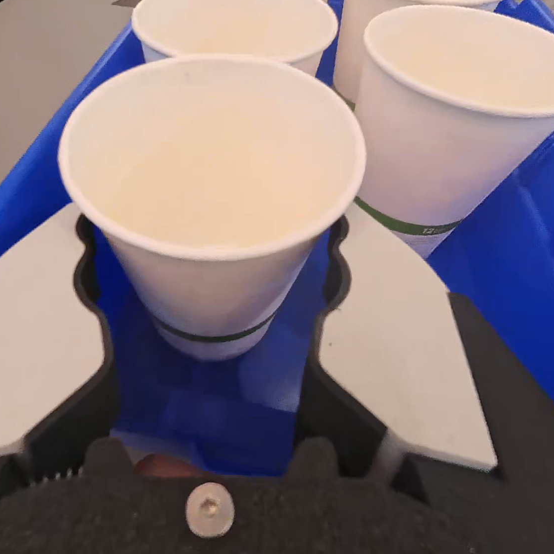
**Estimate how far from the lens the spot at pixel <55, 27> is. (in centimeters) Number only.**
35.5

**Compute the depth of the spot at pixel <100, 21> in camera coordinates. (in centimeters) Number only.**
37.4

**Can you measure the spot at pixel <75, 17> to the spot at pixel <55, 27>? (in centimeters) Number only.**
3.1

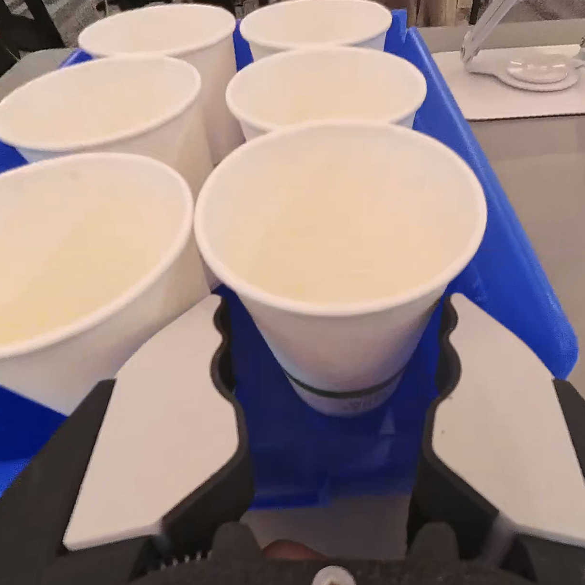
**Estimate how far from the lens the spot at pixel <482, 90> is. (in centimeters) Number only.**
40.1

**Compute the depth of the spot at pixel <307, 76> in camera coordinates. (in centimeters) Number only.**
19.5

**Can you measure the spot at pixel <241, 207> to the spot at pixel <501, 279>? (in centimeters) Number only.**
9.1

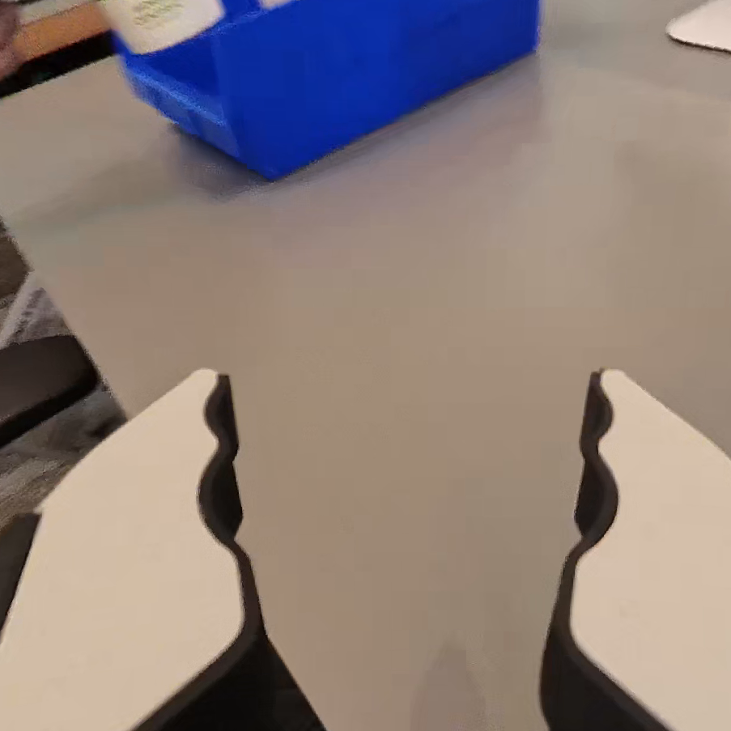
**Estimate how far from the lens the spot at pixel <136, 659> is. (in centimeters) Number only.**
6.9

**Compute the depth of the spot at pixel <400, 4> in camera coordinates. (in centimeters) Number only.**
46.0

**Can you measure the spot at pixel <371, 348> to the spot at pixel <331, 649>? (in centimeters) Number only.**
15.2

